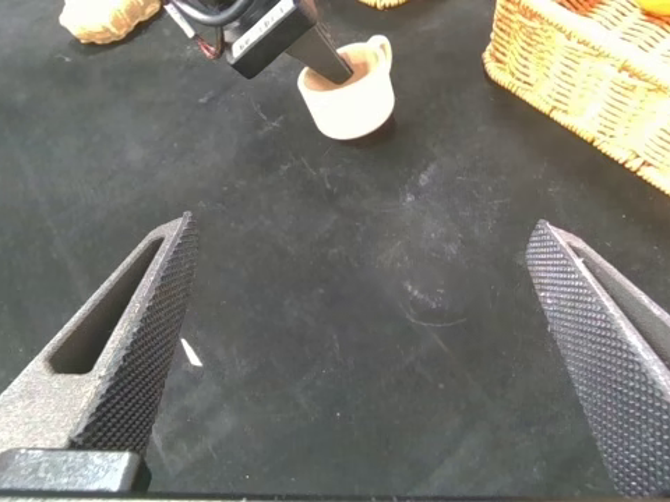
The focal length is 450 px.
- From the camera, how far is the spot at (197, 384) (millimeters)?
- About 263 mm from the camera.
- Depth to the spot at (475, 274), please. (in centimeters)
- 25.8 cm.
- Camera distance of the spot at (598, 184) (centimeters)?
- I'd estimate 26.6 cm.
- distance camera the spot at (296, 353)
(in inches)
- Looks like 10.2 in.
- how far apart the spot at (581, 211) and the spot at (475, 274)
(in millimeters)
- roughly 72 mm
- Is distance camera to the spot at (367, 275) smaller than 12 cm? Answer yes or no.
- no
